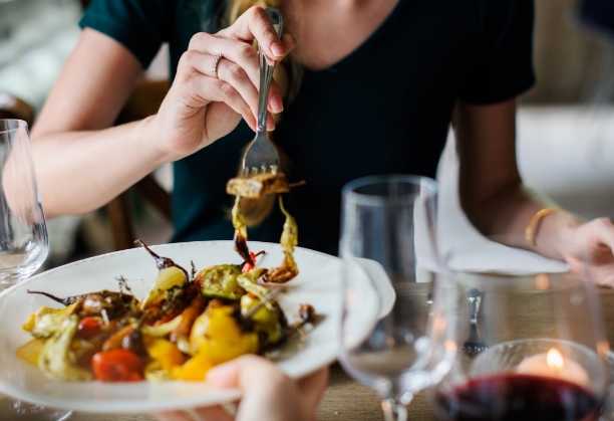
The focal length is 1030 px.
Along whichever side is longest, how long is the candle (cm)? 4.8 centimetres
Not the length, the width: how wide is the cherry tomato at (117, 366) (cm)? 2.4 centimetres
How far back from the lens is the fork at (261, 142) (cm)? 94.6 centimetres
How much length does the food on fork at (258, 185) have (cm)? 5.3 centimetres
So how long's the cherry tomato at (117, 366) (cm)? 4.0 centimetres
